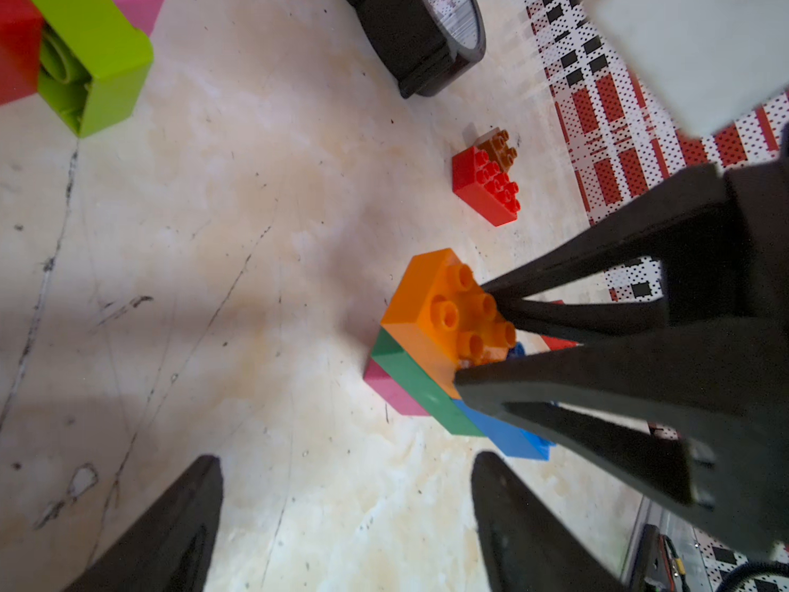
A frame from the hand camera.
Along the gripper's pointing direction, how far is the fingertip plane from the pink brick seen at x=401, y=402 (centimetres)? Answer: 6.4 centimetres
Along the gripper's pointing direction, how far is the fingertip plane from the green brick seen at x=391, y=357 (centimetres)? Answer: 5.3 centimetres
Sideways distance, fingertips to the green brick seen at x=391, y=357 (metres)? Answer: Right by 0.019 metres
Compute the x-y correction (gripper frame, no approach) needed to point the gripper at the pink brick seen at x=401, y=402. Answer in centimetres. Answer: Right by 2.7 centimetres; down by 4.3 centimetres
